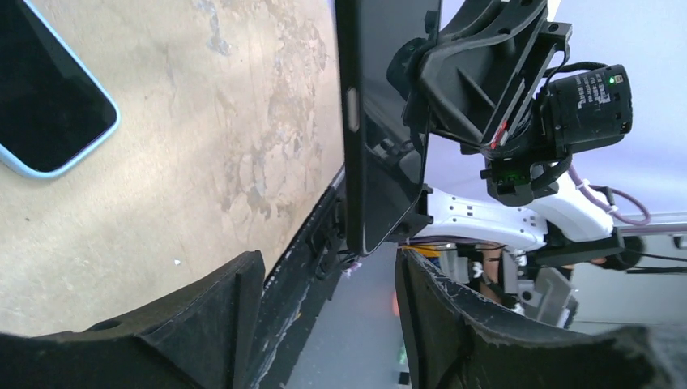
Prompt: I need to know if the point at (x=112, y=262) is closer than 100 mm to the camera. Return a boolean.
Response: false

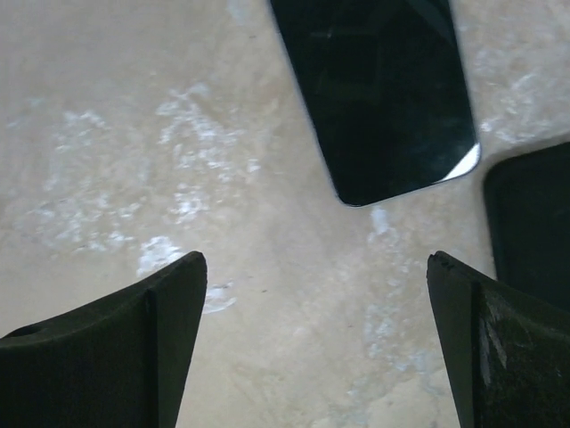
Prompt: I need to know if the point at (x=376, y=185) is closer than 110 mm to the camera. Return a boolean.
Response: false

